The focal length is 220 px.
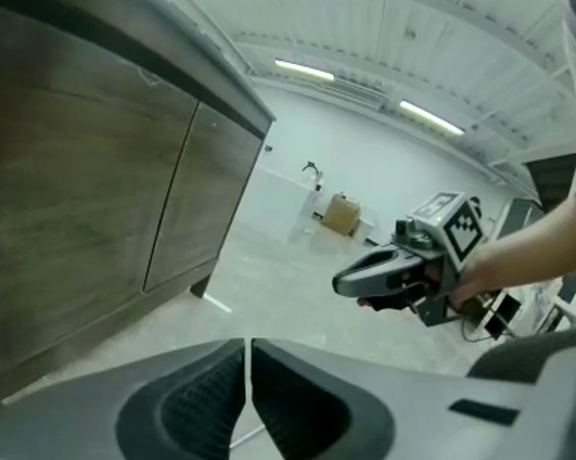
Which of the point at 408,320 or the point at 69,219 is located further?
the point at 408,320

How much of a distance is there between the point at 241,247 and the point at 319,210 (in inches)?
153.72

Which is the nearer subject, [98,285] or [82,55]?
[82,55]

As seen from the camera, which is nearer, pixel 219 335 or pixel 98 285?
pixel 98 285

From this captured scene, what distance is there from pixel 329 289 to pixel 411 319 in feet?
2.919

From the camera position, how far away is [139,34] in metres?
0.182

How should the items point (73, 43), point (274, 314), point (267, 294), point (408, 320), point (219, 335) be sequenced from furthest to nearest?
1. point (408, 320)
2. point (267, 294)
3. point (274, 314)
4. point (219, 335)
5. point (73, 43)

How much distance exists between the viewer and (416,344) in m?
1.438

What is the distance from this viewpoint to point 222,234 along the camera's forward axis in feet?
2.594

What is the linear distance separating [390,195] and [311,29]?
12.079 ft

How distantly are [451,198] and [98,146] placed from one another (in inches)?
17.07

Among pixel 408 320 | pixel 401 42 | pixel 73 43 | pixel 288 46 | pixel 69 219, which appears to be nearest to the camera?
pixel 73 43

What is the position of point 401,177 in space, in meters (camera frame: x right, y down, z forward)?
(2.554, -1.142, 4.859)

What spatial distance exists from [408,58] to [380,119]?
1742mm

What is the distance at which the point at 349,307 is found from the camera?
154.0 cm

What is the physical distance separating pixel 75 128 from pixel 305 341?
1.060 metres

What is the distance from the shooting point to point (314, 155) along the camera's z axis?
5.174 meters

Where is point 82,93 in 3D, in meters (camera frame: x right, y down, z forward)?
(-0.218, -0.154, 0.159)

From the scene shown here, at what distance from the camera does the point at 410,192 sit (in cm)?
486.5

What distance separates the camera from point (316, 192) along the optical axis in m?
2.627

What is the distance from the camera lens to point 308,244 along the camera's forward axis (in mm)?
2712

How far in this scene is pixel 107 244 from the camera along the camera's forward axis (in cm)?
29.5

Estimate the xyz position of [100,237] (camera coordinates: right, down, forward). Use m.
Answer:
(-0.286, 0.013, 0.272)
